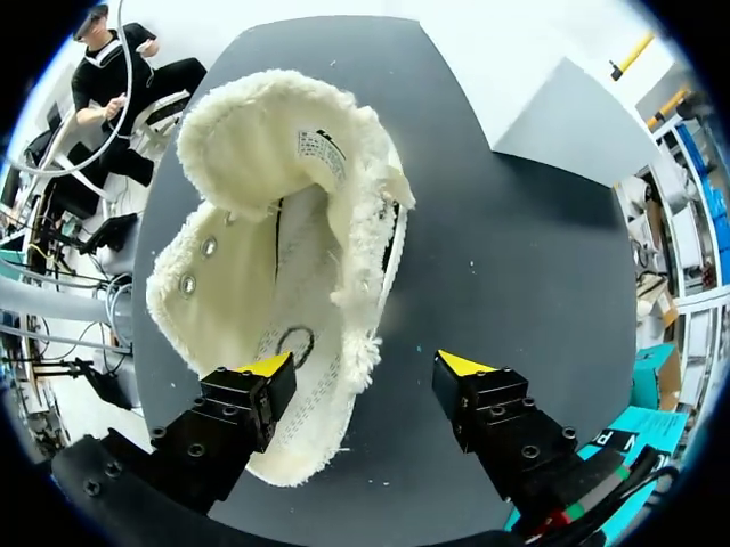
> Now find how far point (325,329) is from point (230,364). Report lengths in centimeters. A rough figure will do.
7 centimeters
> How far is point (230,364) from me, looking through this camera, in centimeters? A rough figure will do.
11 centimeters
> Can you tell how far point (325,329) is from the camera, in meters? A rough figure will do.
0.15 meters
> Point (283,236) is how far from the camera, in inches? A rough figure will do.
6 inches
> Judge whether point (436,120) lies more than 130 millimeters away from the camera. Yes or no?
Yes
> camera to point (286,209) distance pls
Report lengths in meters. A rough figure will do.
0.17 meters
